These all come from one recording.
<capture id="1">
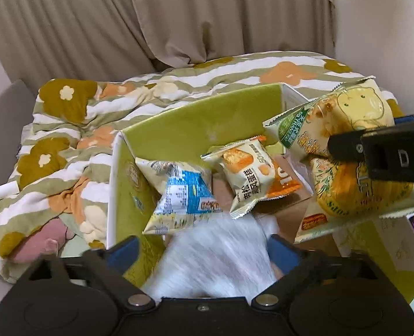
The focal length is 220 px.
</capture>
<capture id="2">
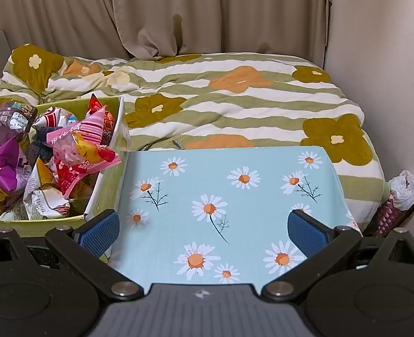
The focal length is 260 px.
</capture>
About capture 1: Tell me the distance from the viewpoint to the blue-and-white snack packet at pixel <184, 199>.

Looks like 232 mm.

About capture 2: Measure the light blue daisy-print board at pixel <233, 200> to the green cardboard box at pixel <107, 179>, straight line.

roughly 214 mm

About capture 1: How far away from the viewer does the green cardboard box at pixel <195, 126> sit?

Depth: 297 mm.

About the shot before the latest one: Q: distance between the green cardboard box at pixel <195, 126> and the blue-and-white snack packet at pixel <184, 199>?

About 112 mm, straight-line.

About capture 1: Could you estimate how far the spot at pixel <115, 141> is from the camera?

About 248 mm.

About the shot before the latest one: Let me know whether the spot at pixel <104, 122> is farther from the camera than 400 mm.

Yes.

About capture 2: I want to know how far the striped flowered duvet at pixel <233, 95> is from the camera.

1025 mm, roughly.

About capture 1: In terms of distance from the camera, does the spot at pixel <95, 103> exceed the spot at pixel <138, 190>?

Yes.

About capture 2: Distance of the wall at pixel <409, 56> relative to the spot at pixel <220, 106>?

Straight line: 768 mm.

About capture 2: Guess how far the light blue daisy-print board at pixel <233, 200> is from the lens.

Roughly 455 mm.

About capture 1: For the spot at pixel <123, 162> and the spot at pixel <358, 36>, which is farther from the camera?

My answer is the spot at pixel <358, 36>.

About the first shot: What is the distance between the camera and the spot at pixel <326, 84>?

815 mm, roughly.

